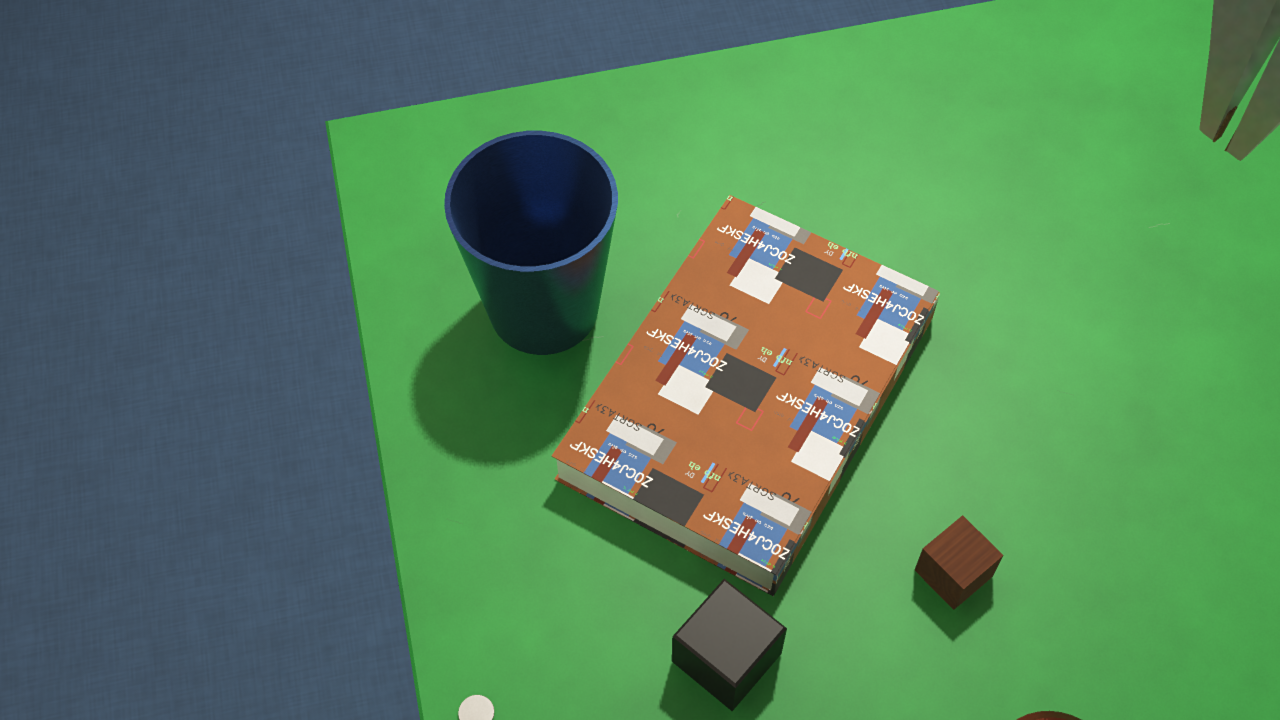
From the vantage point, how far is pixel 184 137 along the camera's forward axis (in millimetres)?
1871

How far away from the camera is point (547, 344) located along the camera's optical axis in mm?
854

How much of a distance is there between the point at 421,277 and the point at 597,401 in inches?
5.82

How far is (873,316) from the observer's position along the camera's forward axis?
84.5 cm

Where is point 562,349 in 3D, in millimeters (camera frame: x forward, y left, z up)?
(866, 44, 6)

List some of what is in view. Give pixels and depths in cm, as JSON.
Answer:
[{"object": "book", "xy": [746, 392], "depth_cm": 82.1}, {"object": "block", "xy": [728, 644], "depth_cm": 73.9}]

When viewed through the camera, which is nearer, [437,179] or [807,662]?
[807,662]

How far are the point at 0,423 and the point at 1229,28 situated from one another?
4.841 feet

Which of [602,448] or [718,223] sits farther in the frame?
[718,223]

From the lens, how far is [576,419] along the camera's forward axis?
0.813m

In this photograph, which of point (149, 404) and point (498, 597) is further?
point (149, 404)

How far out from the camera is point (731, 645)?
738mm

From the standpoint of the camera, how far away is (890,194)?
0.922 metres

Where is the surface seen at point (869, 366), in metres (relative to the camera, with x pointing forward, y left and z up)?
(0.828, -0.125, -0.004)

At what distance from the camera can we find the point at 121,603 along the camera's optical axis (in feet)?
5.140

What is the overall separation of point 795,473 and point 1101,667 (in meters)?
0.182

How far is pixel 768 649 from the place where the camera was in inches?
29.08

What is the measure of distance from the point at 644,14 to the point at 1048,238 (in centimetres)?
115.0
